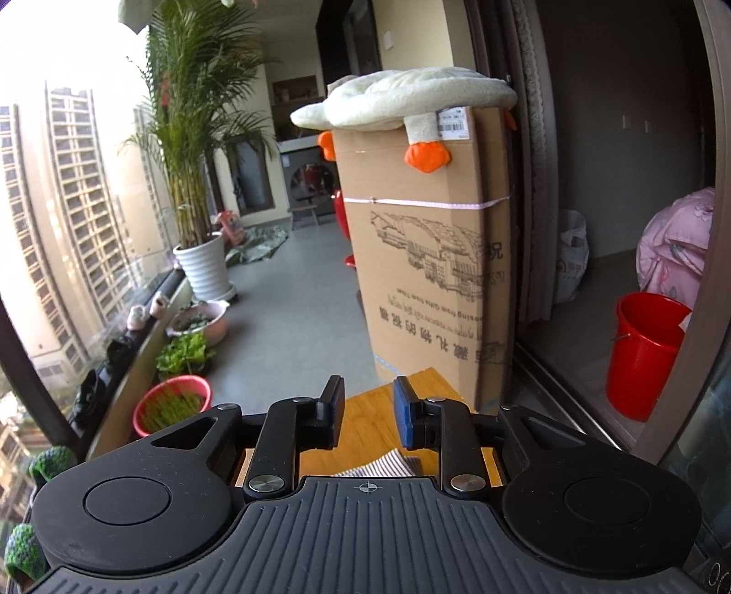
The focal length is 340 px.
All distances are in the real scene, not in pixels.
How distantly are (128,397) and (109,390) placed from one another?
0.088 metres

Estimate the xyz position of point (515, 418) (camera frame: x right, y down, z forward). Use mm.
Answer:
(41, 32, 84)

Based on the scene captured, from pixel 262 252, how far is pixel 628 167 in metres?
2.876

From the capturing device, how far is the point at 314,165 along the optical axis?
142.54 inches

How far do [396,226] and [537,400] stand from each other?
72.2 centimetres

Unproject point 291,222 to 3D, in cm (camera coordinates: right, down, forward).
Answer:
(-83.3, -87.7, 365.9)

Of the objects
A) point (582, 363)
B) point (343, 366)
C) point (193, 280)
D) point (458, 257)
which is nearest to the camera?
point (458, 257)

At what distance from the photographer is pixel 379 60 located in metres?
1.444

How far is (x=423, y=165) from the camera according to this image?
616mm

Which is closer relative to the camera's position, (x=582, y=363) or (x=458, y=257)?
(x=458, y=257)

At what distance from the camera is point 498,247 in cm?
69.6

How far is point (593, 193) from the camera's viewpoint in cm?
149.6

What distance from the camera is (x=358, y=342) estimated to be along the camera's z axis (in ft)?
4.968

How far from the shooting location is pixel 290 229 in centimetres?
343.9

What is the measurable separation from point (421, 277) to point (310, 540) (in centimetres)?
80.9

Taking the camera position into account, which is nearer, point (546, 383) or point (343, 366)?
point (546, 383)

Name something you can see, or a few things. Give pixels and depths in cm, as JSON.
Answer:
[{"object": "potted palm", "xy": [197, 151], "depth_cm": 166.6}, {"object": "plush duck", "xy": [410, 100], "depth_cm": 55.3}, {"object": "red bucket", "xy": [644, 356], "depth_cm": 70.8}, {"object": "striped garment", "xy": [386, 467], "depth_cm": 31.3}, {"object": "tall cardboard box", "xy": [425, 256], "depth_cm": 79.6}, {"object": "wooden tabletop", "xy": [365, 425], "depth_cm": 42.5}]

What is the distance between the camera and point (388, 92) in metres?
0.569
